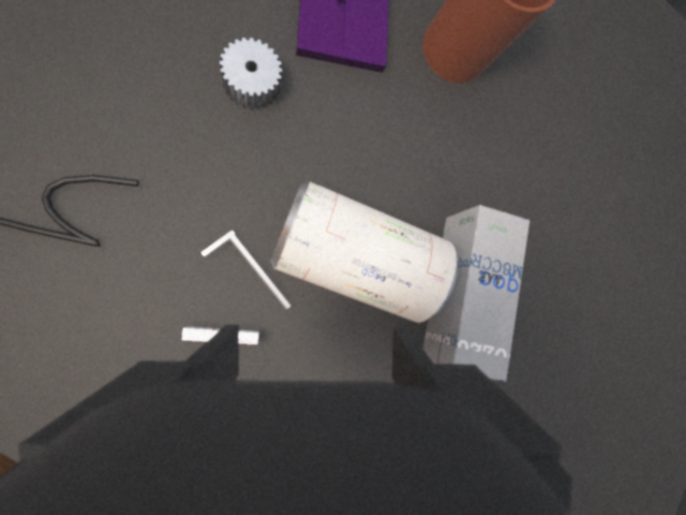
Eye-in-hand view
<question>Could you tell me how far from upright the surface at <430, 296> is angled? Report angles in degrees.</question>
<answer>About 61°</answer>
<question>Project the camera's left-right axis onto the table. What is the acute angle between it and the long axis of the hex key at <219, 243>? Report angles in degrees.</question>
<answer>About 51°</answer>
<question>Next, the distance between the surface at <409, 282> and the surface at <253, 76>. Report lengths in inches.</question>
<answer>About 7.5 inches</answer>
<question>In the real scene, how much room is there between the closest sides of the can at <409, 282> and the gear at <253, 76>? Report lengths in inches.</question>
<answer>About 3.0 inches</answer>
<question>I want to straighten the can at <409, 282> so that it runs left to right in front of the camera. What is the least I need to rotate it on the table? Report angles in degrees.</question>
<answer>About 20°</answer>
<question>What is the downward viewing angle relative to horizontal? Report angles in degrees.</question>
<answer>About 76°</answer>
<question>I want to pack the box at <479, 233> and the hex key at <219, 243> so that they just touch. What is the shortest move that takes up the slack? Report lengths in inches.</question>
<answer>About 4.6 inches</answer>
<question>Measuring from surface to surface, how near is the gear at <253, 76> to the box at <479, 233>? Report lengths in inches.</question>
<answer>About 6.9 inches</answer>
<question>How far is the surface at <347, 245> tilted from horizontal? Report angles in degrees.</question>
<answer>About 9°</answer>
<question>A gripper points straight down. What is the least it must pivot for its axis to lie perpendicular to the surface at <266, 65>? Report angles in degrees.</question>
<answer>About 0°</answer>
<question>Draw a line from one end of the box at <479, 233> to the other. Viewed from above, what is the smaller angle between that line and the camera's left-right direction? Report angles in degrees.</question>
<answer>About 77°</answer>
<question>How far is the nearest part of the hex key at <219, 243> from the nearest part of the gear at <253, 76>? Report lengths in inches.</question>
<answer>About 3.9 inches</answer>
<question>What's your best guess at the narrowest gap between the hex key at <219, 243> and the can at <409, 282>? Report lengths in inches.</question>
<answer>About 0.6 inches</answer>
